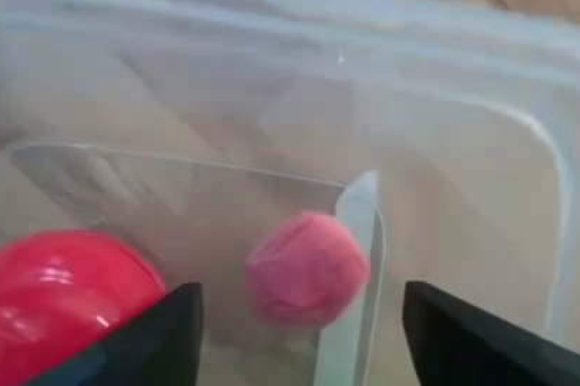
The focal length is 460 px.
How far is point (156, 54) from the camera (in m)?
0.13
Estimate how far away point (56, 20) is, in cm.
12.7
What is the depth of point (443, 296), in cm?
9.4
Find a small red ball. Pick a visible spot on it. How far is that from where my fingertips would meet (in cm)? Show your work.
Where the fingertips would meet: pixel (305, 301), depth ≈ 10.9 cm
Small red ball: pixel (308, 265), depth ≈ 11.7 cm
Ahead = object depth − fingertip depth = 11.7 − 10.9 = 0.8 cm
Right of the fingertips ≈ 0.2 cm
Down from the fingertips ≈ -0.8 cm
Straight-line distance = √(ahead² + right² + down²) = √(0.8² + 0.2² + (-0.8)²) = 1.1 cm
